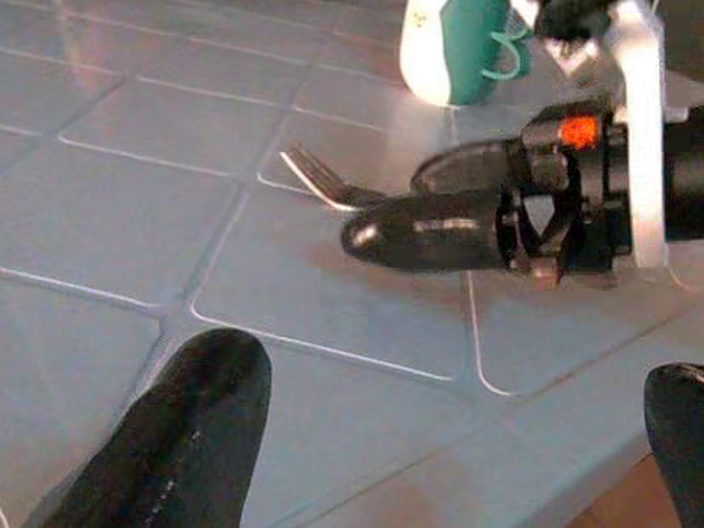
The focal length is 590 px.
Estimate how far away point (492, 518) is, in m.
0.158
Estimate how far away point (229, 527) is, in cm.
8.3
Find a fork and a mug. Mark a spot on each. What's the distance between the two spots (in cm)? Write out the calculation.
Fork: pixel (347, 198), depth ~ 27.8 cm
Mug: pixel (453, 39), depth ~ 38.0 cm
Difference in the image plane ~ 14.0 cm
Depth difference = 38.0 - 27.8 = 10.2 cm
Total distance = sqrt(difference in the image plane**2 + depth difference**2) = sqrt(14.0**2 + 10.2**2) = 17.3 cm
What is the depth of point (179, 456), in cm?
6.7
